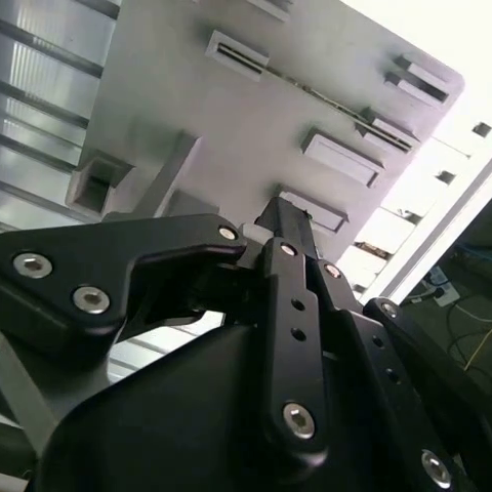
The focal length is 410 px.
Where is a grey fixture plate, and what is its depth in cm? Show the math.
Position in the image: (162, 89)
Edge pixels: (110, 46), (411, 158)
Size in pixels = sqrt((411 - 110)**2 + (158 - 46)**2) = 321 px
True size ~ 21.7 cm
Distance = focal length * true size / size in pixels = 410 * 21.7 / 321 = 27.7 cm
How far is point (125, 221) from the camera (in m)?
0.10
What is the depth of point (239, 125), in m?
0.28
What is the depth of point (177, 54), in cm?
26.0
